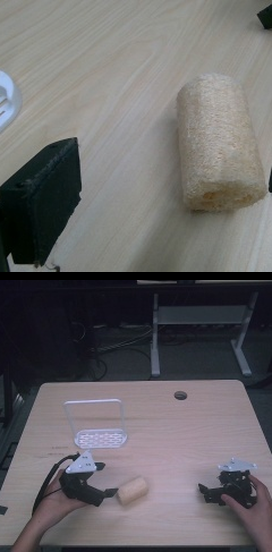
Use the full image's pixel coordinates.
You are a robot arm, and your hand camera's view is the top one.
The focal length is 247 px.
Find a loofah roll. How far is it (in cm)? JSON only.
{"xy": [219, 141], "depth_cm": 13.9}
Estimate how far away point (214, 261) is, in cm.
14.8
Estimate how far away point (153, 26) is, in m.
0.277
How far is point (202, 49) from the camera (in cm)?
25.8
